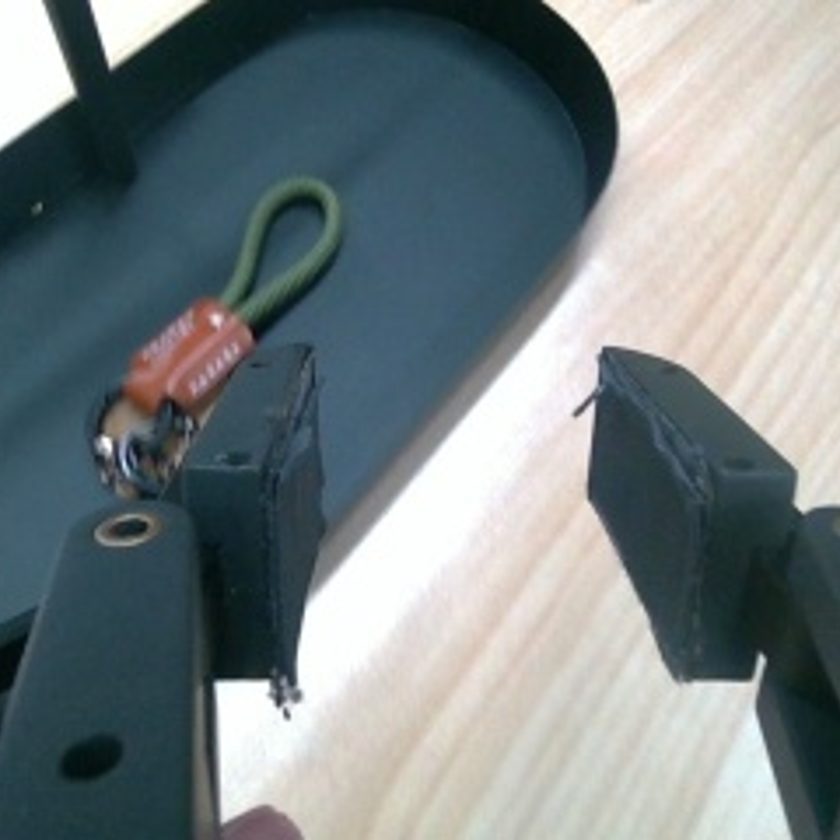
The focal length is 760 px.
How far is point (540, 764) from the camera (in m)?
0.211
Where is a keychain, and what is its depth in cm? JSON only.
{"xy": [183, 362], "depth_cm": 22.9}
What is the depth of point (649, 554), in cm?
9.3
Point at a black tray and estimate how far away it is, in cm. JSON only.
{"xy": [432, 103], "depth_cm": 29.6}
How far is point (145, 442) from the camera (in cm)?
22.3
